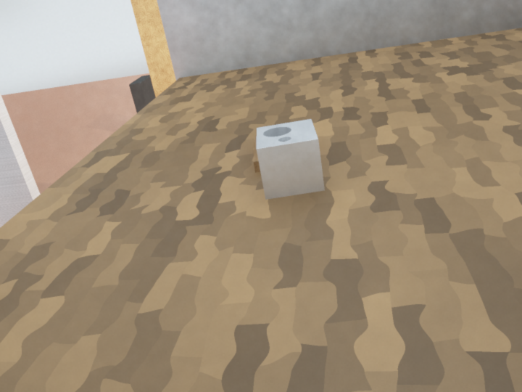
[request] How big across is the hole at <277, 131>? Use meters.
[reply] roughly 0.035 meters
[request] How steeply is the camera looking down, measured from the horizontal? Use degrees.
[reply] roughly 25°
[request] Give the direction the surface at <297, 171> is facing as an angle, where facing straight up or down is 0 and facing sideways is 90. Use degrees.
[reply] roughly 90°
